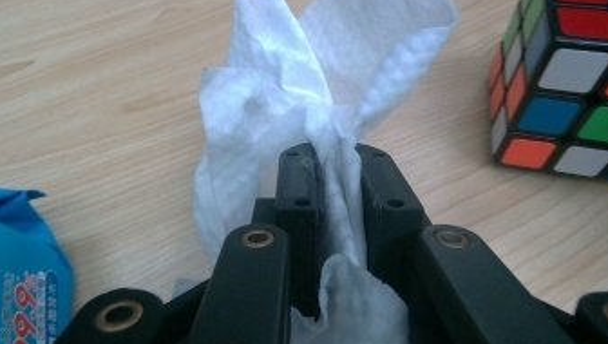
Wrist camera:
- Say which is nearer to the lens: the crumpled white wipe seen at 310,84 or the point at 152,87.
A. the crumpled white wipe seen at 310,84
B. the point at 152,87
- A
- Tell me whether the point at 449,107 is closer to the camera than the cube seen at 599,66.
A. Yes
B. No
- B
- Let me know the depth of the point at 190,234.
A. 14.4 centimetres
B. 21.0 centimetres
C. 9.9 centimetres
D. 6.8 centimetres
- A
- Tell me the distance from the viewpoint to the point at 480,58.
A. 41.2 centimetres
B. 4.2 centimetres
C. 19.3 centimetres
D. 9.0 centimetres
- C
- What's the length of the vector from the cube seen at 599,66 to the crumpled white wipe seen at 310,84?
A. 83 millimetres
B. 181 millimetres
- A
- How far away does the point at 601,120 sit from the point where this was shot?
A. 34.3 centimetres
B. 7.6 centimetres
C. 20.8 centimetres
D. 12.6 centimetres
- D
